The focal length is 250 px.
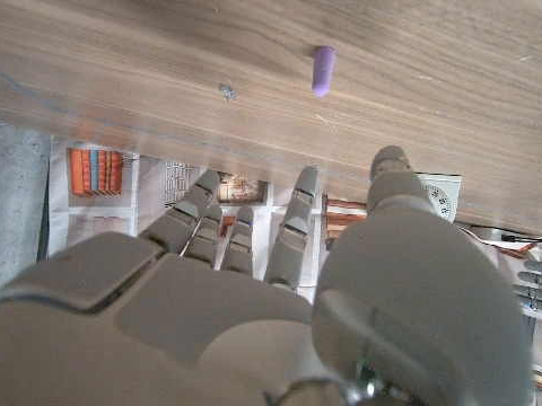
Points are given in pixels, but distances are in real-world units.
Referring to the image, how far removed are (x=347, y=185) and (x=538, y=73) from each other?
0.410 metres

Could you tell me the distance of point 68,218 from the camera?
653 mm

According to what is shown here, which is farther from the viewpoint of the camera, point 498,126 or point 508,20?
point 498,126

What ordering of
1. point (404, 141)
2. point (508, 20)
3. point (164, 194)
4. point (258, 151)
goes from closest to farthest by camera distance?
point (508, 20) → point (404, 141) → point (258, 151) → point (164, 194)

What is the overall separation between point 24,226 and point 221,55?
783 millimetres

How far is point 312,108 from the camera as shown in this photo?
0.236 metres

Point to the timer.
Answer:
[433, 197]

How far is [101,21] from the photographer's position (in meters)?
0.175

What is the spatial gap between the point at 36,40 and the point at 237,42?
180mm

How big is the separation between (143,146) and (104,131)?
7.5 centimetres

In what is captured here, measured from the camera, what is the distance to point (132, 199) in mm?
672

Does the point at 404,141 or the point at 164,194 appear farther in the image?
the point at 164,194

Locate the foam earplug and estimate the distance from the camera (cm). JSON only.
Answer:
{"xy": [325, 69], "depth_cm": 15.3}

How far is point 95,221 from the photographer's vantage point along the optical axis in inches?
25.98

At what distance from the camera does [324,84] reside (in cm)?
15.4

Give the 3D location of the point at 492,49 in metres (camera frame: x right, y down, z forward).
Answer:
(0.117, -0.075, 0.136)

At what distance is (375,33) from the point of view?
14.0 cm

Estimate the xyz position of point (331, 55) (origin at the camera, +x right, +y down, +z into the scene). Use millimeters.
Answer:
(37, -82, 155)

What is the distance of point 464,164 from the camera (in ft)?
0.992
